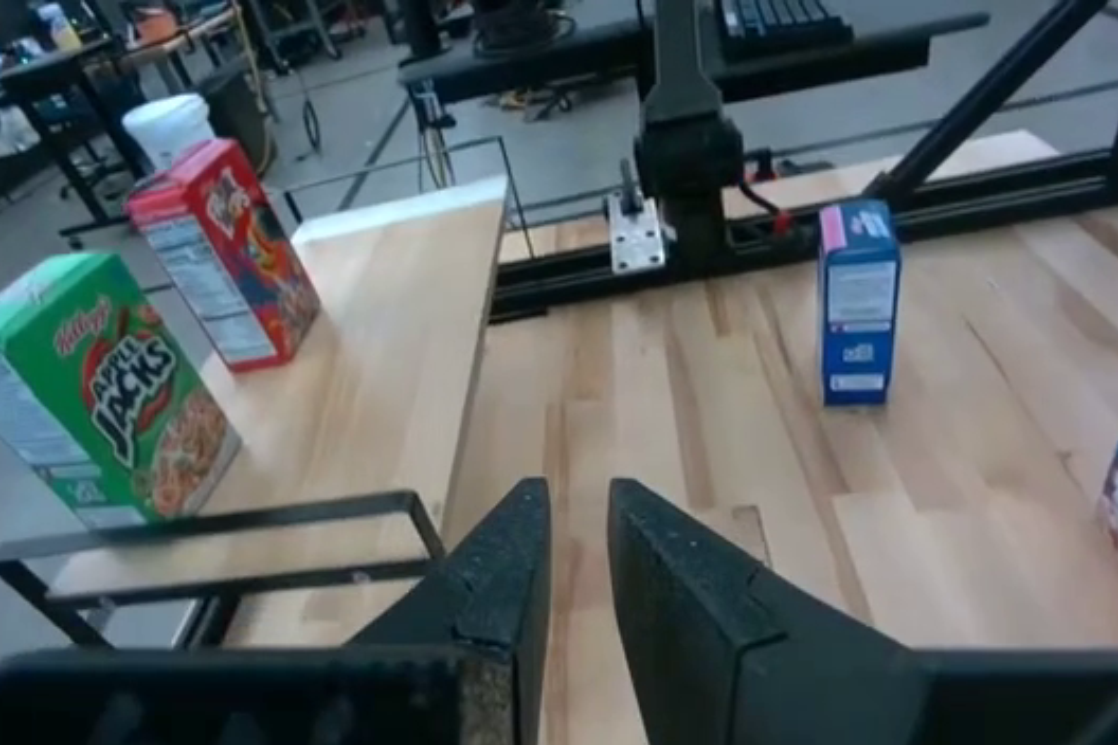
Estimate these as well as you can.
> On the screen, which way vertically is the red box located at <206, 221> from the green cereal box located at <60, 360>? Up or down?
Up.
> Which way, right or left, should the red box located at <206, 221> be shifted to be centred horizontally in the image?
Right.
